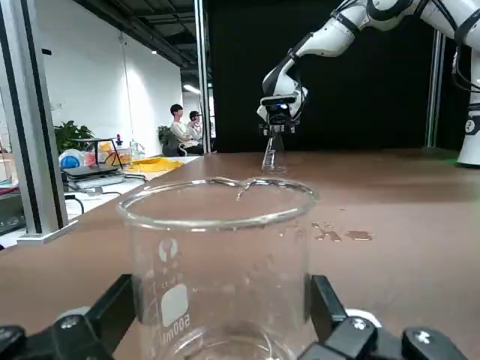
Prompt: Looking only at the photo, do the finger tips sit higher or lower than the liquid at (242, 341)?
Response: higher

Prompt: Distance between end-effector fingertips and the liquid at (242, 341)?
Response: 32 mm

